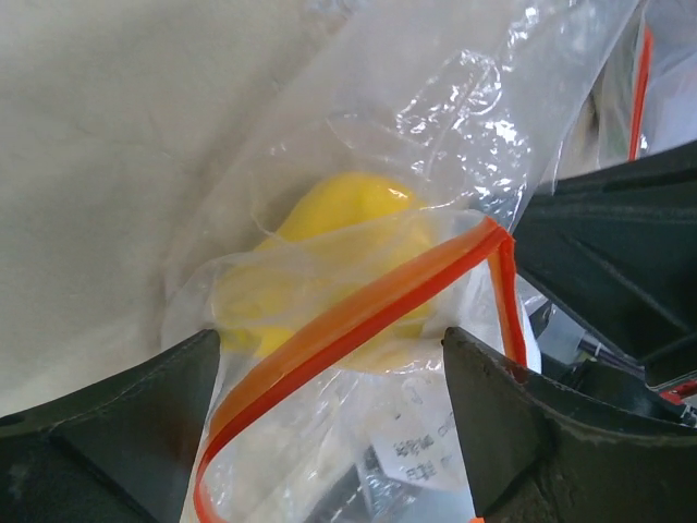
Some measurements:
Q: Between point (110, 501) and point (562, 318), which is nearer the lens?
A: point (110, 501)
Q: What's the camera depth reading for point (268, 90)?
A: 15.2cm
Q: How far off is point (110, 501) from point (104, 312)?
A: 7.9cm
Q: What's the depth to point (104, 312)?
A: 14.2cm
